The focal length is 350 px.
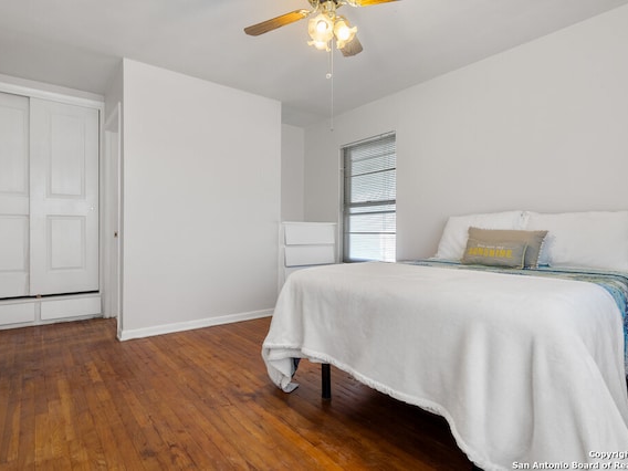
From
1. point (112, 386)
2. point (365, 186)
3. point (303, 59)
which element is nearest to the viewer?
point (112, 386)

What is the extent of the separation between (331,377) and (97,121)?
3673 mm

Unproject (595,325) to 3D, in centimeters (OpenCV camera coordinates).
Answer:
(91, 29, 115)

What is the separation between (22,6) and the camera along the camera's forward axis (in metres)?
2.30

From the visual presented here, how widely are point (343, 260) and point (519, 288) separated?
3481 millimetres

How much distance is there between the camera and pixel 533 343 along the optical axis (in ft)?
3.34

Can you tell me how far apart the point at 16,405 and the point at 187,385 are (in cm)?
86

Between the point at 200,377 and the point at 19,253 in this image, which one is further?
the point at 19,253

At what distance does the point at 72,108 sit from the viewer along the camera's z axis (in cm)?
371

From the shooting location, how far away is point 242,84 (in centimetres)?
358

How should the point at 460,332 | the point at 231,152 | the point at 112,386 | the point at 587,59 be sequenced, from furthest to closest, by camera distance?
the point at 231,152, the point at 587,59, the point at 112,386, the point at 460,332

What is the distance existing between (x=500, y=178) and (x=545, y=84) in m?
0.74

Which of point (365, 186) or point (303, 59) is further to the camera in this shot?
point (365, 186)

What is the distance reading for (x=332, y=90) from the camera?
12.3 feet

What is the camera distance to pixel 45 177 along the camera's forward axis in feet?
11.7

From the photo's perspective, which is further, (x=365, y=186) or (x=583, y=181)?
(x=365, y=186)

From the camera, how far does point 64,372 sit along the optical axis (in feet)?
7.60

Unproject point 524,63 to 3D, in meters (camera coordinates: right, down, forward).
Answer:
(1.66, -1.35, 2.80)

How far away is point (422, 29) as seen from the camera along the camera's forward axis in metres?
2.57

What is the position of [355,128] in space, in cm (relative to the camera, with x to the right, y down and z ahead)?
(51, -131, 433)

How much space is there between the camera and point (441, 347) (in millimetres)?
1238

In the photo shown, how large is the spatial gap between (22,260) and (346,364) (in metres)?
3.61

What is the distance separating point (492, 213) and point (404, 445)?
1957 mm
